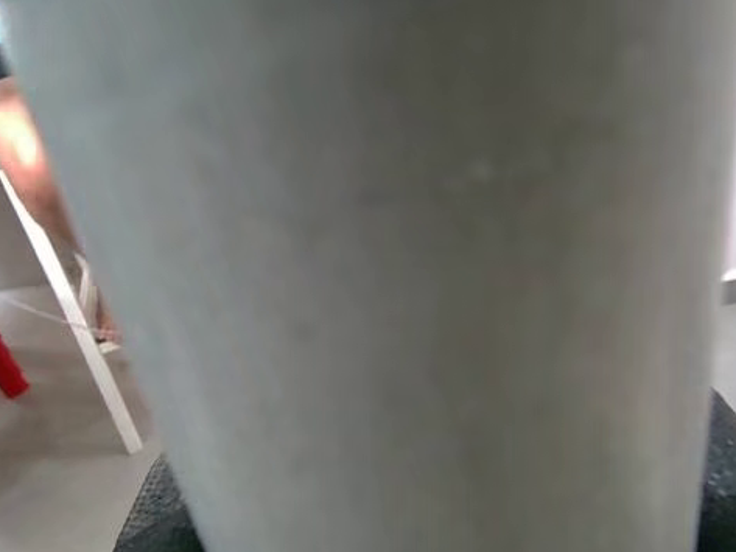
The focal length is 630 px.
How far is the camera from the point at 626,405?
0.064 m

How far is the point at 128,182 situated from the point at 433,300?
3.1 centimetres

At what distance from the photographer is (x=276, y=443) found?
2.60 inches

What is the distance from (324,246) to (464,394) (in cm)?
2.0

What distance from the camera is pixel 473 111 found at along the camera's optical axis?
0.054m

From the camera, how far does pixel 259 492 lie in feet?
0.224

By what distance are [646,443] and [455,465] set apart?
0.020m

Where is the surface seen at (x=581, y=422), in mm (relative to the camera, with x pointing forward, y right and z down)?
(63, 22, 15)

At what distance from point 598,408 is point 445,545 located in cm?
2.2

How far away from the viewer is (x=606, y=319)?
0.198 ft

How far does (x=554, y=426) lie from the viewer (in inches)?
2.49

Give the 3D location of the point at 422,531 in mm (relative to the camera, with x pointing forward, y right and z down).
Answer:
(68, 6, 27)

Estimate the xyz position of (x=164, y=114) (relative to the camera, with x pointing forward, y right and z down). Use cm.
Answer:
(5.7, -1.9, -1.5)

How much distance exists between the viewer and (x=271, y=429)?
65 millimetres

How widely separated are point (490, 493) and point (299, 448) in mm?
20

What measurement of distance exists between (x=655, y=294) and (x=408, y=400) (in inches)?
1.05

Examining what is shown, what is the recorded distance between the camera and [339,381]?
0.204 ft

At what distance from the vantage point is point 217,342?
64 millimetres
